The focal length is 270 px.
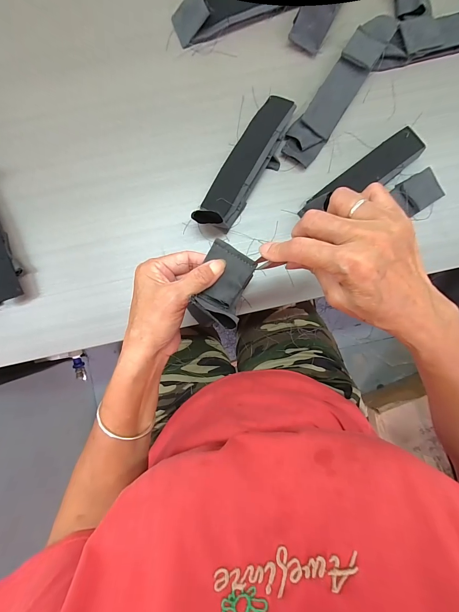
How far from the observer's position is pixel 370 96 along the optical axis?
1.287ft

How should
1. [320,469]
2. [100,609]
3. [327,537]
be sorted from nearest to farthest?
[100,609] → [327,537] → [320,469]

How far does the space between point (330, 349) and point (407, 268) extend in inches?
11.78

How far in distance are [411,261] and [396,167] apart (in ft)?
0.831

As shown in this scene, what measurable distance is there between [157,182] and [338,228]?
29.0cm

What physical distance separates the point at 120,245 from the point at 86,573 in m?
0.342

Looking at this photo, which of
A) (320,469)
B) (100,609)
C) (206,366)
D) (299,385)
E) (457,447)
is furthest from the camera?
(206,366)

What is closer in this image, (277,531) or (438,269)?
(277,531)

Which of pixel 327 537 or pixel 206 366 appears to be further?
pixel 206 366

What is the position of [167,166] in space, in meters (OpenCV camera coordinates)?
(-0.088, -0.198, 0.390)

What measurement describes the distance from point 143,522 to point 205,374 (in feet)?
0.916

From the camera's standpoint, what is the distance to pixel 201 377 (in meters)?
0.460

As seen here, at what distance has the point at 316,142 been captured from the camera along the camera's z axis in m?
0.382

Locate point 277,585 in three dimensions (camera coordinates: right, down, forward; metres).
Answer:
(0.027, 0.159, 0.156)

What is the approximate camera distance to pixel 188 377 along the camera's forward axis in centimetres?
45.5

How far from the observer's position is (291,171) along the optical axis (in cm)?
39.2

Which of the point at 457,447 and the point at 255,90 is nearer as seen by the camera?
the point at 457,447

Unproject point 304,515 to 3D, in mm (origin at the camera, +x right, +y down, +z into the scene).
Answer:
(52, 146, 191)

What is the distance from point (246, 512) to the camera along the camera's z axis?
7.63 inches

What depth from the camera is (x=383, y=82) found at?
1.284 feet

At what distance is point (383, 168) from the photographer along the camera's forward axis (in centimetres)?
37.6

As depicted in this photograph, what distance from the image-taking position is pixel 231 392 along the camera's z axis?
0.378m

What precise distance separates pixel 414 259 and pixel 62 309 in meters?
0.419
